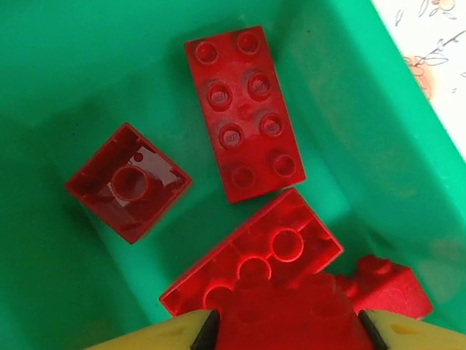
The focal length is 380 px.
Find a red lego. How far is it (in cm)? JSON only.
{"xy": [236, 83], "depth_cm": 14.6}
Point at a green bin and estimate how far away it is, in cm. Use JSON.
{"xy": [77, 34], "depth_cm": 11.8}
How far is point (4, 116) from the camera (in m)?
0.13
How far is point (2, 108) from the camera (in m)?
0.13
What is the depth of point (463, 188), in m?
0.10
